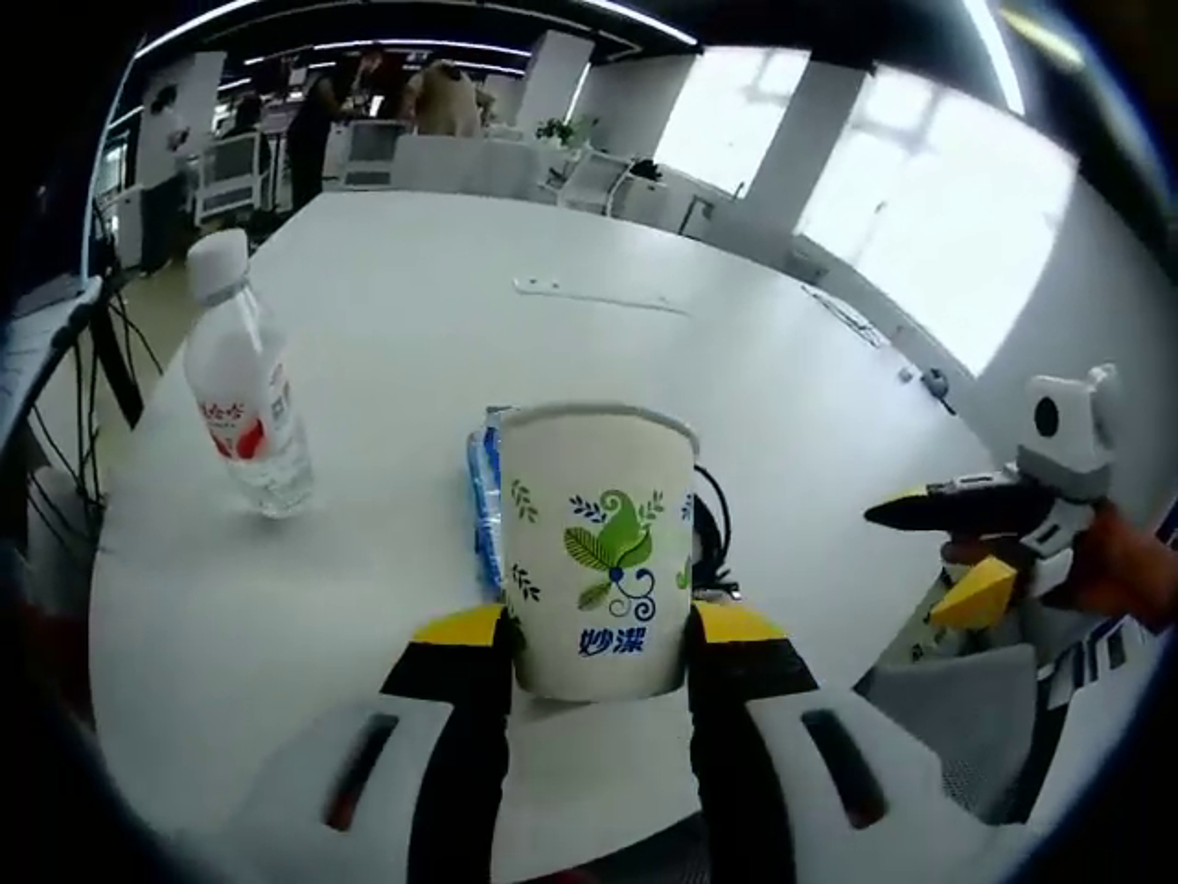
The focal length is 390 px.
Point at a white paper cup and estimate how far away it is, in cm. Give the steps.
Location: (599, 474)
Edges: (505, 552), (689, 552)
Span in pixels = 689 - 505 = 184 px
Actual span ~ 5.1 cm
Distance = focal length * actual span / span in pixels = 390 * 5.1 / 184 = 10.8 cm
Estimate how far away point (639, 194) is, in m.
2.891
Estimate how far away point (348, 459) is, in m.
0.243
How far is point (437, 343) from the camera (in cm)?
36.6
